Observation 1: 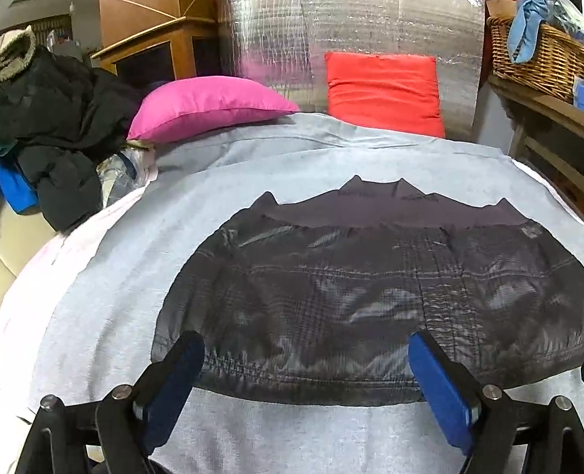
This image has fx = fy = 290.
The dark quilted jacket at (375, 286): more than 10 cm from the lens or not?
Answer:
yes
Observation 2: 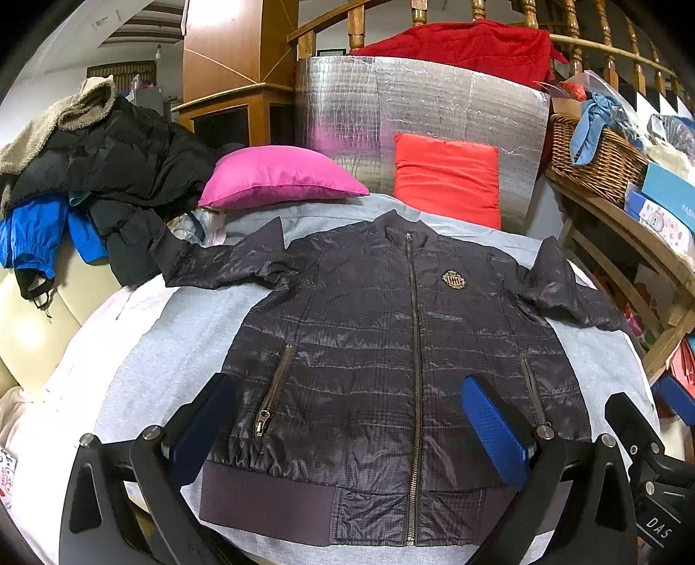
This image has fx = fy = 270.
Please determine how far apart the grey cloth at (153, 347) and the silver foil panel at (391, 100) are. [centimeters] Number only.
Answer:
104.9
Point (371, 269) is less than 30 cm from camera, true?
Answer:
no
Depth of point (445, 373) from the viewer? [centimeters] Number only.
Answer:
30.7
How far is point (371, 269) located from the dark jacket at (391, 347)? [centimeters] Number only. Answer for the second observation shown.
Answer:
19.7
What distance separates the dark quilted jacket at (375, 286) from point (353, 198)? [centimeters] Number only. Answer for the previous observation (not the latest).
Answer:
23.2
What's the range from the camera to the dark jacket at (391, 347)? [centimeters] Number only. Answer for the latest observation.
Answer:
34.9
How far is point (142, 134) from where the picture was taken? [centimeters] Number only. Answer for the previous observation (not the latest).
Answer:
50.6
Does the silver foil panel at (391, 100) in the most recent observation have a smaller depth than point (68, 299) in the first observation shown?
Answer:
no
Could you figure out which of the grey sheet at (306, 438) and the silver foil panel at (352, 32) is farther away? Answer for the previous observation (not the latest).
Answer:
silver foil panel
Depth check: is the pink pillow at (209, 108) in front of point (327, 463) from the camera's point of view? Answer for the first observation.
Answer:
no
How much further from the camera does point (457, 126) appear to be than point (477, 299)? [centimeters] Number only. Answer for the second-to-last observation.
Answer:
74.0
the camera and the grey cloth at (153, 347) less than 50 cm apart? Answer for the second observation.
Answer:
yes
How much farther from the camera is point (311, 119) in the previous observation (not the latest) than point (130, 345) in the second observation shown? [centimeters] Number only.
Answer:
34.9
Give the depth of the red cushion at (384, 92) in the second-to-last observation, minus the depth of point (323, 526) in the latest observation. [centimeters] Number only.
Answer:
64.2
